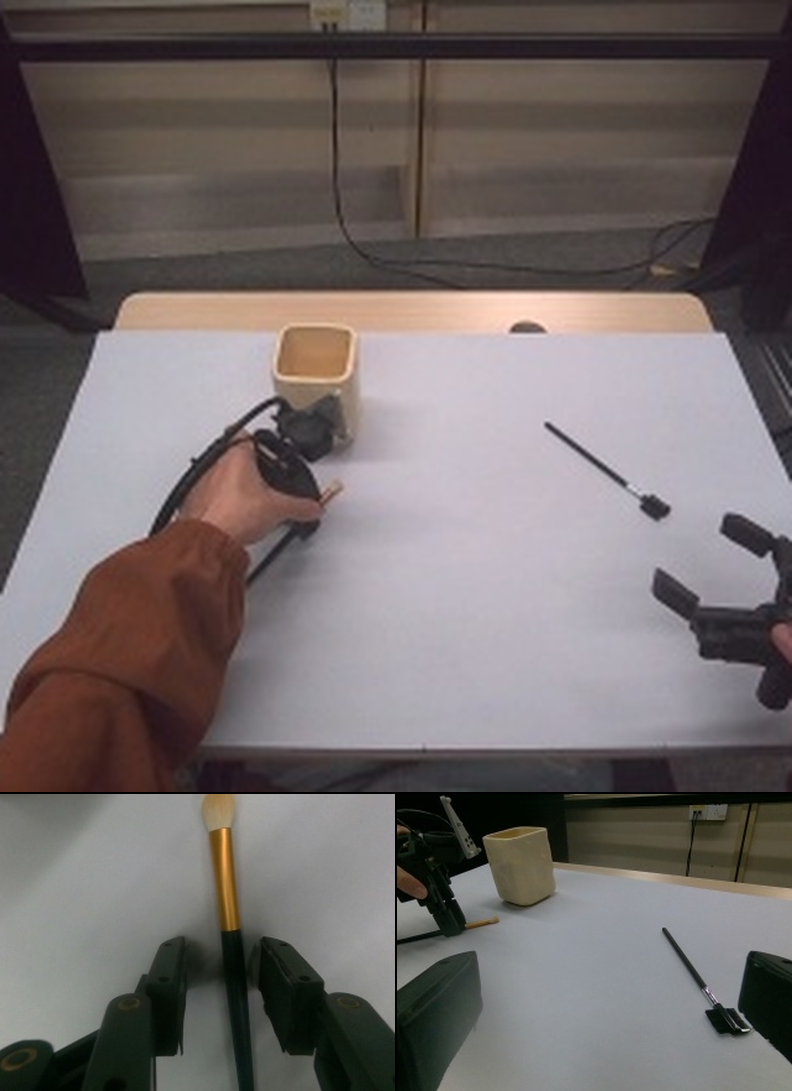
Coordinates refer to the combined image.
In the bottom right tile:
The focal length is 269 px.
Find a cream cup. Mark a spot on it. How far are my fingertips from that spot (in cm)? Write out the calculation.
Where the fingertips would meet: at (606, 957), depth ≈ 11.2 cm
Cream cup: at (521, 865), depth ≈ 40.2 cm
Ahead = object depth − fingertip depth = 40.2 − 11.2 = 29.0 cm
Right of the fingertips ≈ -10.5 cm
Down from the fingertips ≈ -12.1 cm
Distance = √(ahead² + right² + down²) = √(29.0² + (-10.5)² + (-12.1)²) = 33.1 cm
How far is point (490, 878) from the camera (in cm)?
60.1
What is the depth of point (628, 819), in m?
1.500
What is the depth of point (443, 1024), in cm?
6.8
